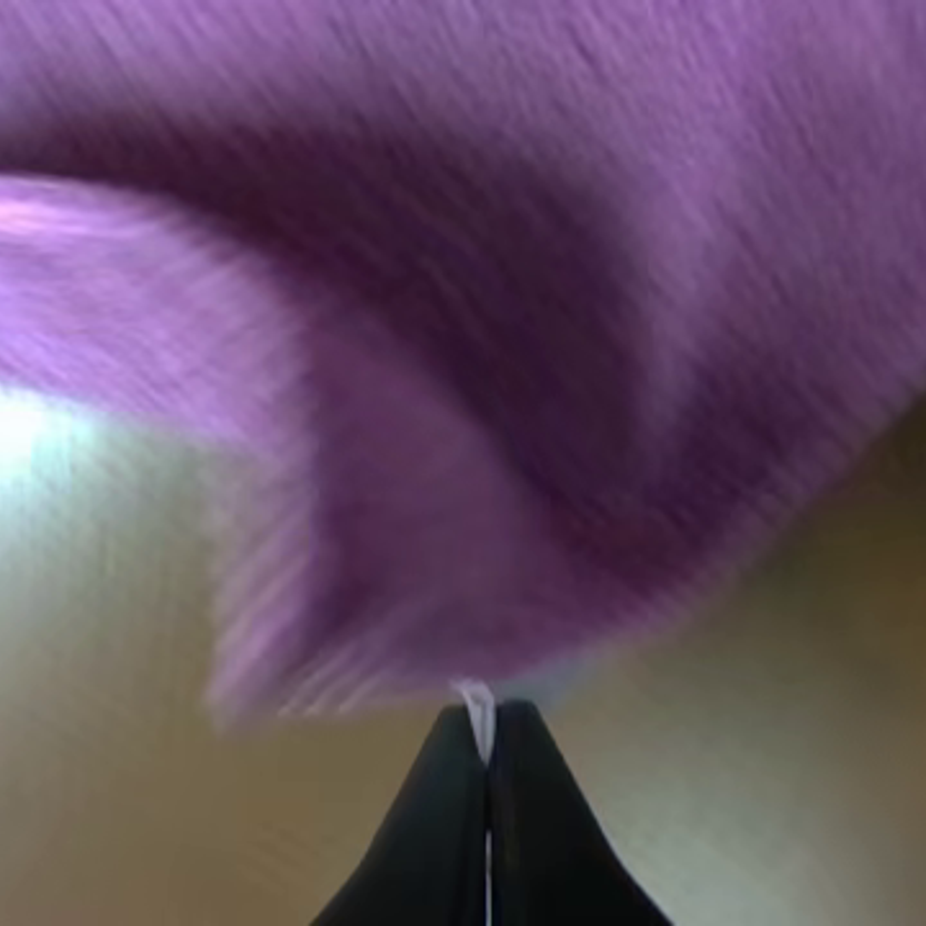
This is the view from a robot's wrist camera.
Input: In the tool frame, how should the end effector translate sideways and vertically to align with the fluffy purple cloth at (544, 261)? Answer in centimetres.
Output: right 0.8, then up 5.1
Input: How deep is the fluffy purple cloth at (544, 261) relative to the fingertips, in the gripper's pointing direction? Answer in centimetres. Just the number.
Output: 2.8
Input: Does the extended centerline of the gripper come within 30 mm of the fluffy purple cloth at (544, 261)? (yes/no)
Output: No
